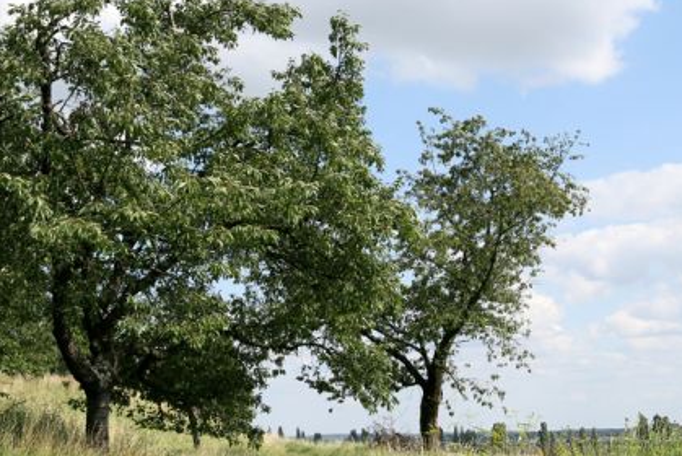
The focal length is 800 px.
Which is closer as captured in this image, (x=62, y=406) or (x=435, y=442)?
(x=435, y=442)

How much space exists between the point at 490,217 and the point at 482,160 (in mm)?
2598

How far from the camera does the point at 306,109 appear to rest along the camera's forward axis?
64.4ft

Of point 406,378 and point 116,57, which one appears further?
point 406,378

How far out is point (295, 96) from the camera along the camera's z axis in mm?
19822

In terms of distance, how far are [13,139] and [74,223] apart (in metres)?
3.53

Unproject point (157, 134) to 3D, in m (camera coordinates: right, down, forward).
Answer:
(-4.00, -2.04, 17.36)

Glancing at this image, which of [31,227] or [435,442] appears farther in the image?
[435,442]

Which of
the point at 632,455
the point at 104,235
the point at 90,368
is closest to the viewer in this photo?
the point at 632,455

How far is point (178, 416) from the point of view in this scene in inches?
861

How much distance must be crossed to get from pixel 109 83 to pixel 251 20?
244 inches

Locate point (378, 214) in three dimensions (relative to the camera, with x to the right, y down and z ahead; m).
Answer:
(0.91, -0.34, 19.34)

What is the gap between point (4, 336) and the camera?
94.0 ft

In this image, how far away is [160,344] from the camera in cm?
1989

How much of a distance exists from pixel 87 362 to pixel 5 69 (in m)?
7.17

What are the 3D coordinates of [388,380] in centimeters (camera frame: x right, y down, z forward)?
(132, 424, 2224)

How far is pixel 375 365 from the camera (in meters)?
21.3

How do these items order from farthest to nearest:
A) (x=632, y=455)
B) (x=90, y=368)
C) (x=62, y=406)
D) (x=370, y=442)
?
(x=62, y=406) > (x=370, y=442) > (x=90, y=368) > (x=632, y=455)

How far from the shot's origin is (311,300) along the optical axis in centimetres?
1953

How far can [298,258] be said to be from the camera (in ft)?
66.8

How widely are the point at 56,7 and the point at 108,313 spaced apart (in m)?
7.31

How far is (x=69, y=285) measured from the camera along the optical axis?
680 inches

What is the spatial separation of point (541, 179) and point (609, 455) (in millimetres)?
22829
